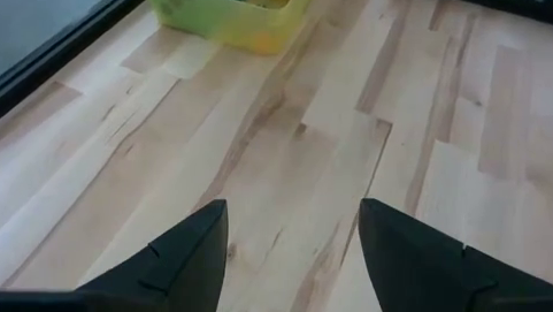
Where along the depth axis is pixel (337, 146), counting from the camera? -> 368 mm.
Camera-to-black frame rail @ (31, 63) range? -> 387 mm.
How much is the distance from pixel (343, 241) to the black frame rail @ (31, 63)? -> 369 mm.
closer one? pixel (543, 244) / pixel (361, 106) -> Pixel (543, 244).
